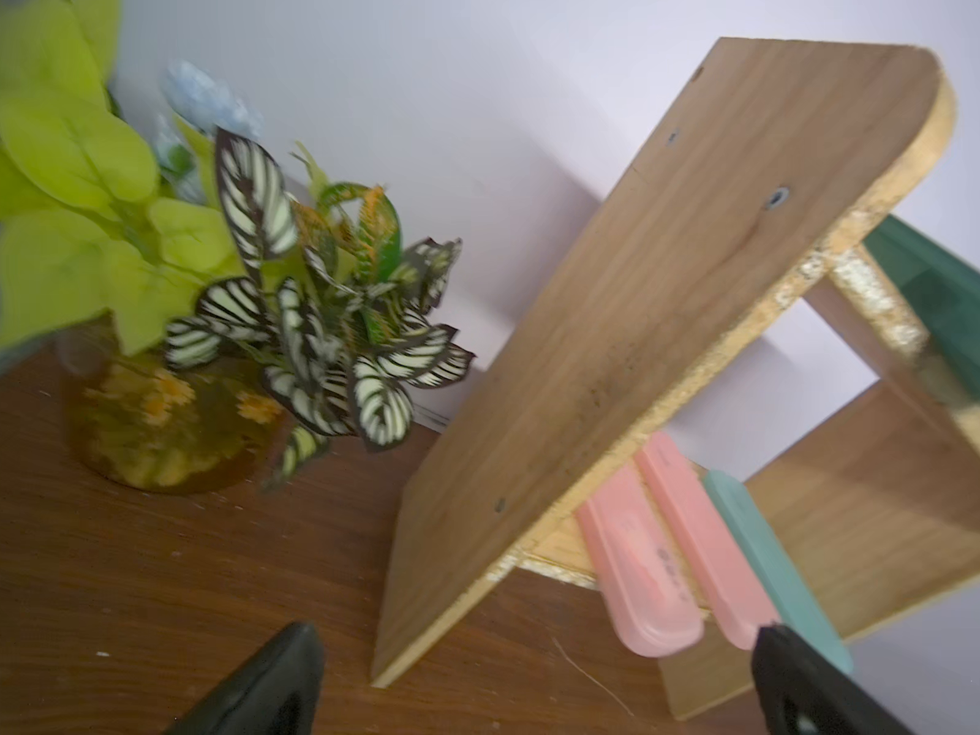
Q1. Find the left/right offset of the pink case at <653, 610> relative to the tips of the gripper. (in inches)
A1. Roughly 2.6 inches right for the pink case at <653, 610>.

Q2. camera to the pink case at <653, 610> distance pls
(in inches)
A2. Maybe 10.3 inches.

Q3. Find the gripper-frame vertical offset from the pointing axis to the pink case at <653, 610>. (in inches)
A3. The up/down move of the end effector in its own frame that lines it up with the pink case at <653, 610> is 5.6 inches down.

